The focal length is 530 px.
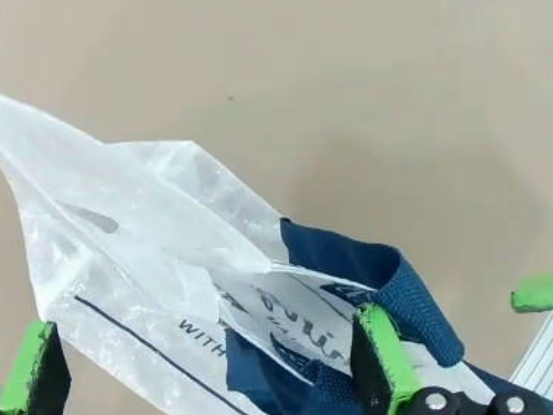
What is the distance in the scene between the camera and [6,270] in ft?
1.101

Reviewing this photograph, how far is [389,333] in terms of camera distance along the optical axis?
130 millimetres

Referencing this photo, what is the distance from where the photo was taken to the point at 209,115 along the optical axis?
37.1 cm

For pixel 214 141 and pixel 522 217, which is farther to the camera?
pixel 522 217

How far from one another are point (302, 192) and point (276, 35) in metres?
0.119

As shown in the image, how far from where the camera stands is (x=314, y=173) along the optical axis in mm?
403

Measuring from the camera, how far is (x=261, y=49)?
0.379m

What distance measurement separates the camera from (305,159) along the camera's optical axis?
39.9 cm

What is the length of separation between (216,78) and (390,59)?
5.76 inches

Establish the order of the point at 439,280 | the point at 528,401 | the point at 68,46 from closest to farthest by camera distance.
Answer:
the point at 528,401, the point at 68,46, the point at 439,280

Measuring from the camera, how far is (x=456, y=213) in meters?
0.452

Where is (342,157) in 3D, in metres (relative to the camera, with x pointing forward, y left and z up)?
(0.409, -0.051, 0.038)

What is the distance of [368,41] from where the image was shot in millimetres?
407

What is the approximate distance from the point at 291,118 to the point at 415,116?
0.366 ft

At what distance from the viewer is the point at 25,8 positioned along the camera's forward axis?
32.0 cm

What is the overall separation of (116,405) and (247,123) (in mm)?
232

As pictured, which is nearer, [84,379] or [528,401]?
[528,401]

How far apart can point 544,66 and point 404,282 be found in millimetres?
436

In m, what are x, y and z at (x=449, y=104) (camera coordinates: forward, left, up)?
(0.439, -0.151, 0.087)

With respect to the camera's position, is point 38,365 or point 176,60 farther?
point 176,60

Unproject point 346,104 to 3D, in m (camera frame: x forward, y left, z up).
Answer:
(0.406, -0.055, 0.079)

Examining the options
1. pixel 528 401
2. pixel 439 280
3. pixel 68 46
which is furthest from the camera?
pixel 439 280

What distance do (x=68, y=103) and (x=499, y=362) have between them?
0.459 m
